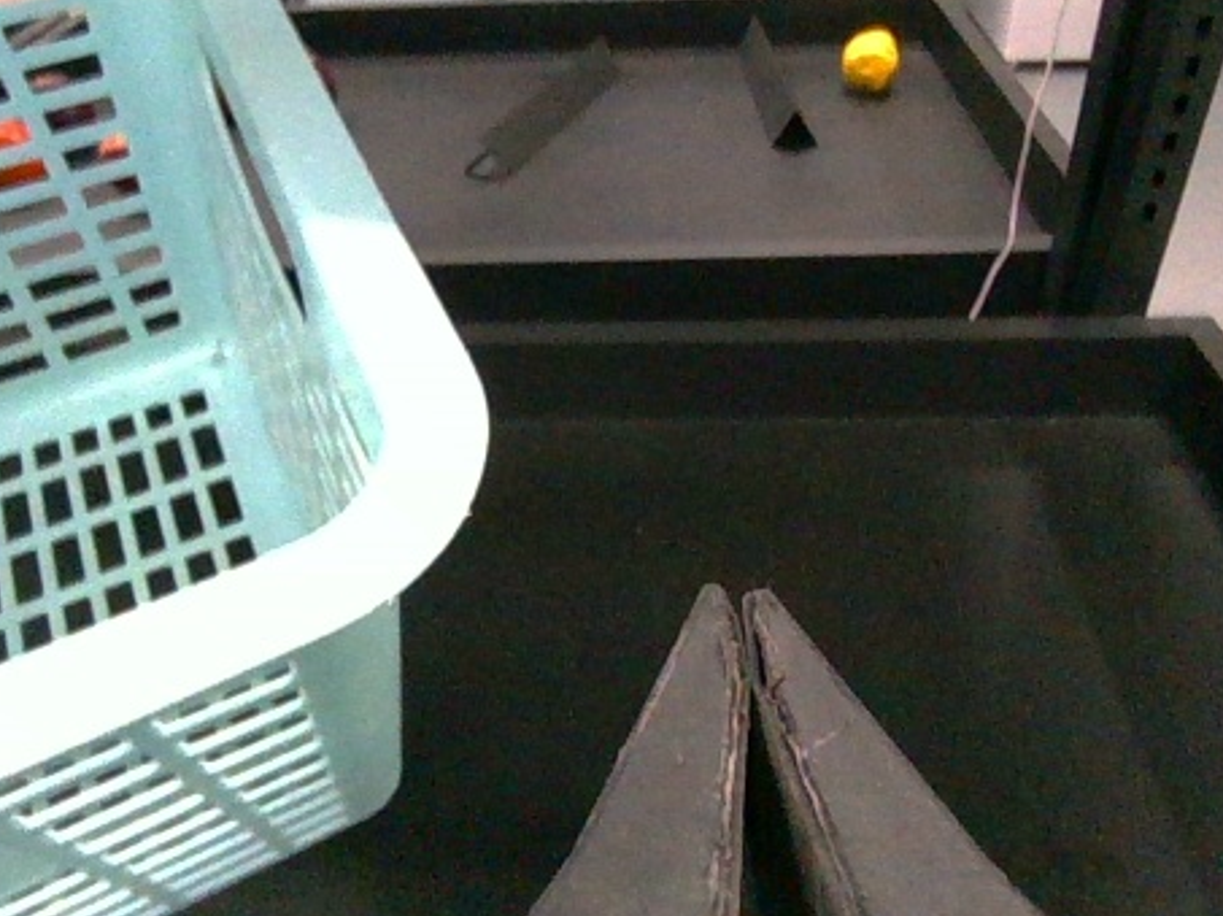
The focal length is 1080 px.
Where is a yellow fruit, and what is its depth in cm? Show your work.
Location: (867, 58)
Opposite edges: (870, 25), (870, 98)
Span in pixels = 98 - 25 = 73 px
Physical span ≈ 9.0 cm
Distance from the camera = focal length * physical span / span in pixels = 1080 * 9.0 / 73 = 133.2 cm
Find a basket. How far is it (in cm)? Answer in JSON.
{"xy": [190, 406], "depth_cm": 39.6}
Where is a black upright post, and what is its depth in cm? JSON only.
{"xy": [1159, 25], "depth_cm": 64.9}
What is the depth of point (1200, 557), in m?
0.647
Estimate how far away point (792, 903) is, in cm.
7.7
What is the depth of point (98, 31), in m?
0.312
